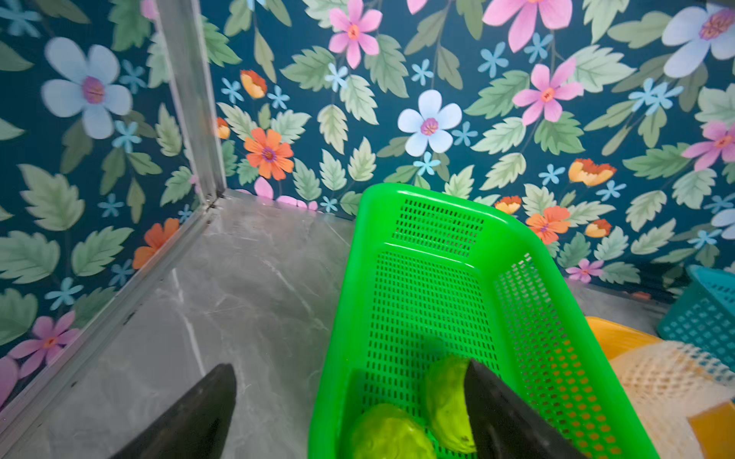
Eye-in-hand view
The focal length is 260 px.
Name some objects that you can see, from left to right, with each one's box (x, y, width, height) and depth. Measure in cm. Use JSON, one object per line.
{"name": "green plastic basket", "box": [309, 184, 349, 275], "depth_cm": 40.8}
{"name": "green round fruit", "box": [349, 404, 87, 55], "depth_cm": 19.8}
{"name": "green round fruit", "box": [425, 356, 51, 98], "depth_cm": 22.6}

